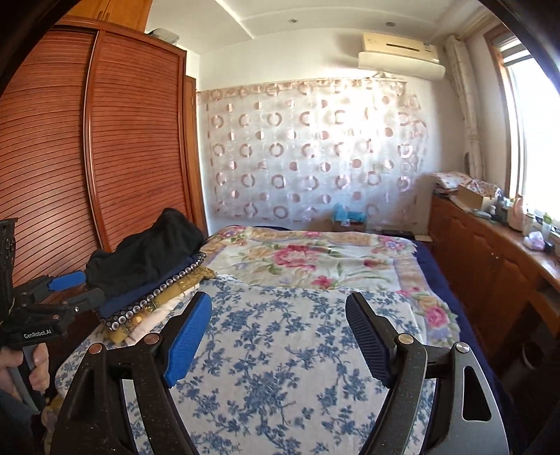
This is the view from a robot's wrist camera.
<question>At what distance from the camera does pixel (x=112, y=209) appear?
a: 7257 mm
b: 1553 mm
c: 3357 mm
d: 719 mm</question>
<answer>d</answer>
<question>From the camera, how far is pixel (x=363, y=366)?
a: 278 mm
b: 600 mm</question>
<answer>a</answer>
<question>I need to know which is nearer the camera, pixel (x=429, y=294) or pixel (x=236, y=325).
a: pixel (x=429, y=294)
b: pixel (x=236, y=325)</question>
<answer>b</answer>
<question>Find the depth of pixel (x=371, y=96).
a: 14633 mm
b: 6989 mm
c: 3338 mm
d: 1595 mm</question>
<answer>d</answer>
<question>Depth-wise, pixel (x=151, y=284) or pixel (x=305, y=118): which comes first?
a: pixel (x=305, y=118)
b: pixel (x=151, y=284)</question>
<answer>b</answer>
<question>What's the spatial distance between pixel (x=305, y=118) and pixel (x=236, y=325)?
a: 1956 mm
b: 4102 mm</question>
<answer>a</answer>
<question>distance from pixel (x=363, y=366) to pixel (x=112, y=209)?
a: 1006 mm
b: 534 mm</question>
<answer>a</answer>
